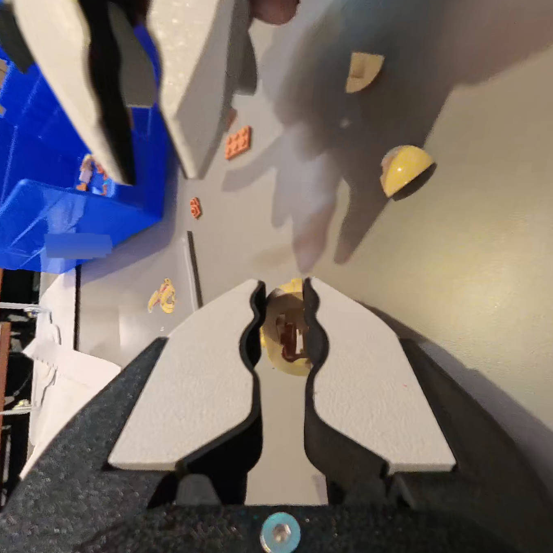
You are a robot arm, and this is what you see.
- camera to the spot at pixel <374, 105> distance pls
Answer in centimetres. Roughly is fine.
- 18cm
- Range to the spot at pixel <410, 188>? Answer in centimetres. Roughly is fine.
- 15cm
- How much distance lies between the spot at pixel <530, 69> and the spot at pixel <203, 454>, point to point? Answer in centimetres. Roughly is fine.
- 17cm
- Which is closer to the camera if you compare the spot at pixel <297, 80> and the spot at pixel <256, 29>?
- the spot at pixel <297, 80>
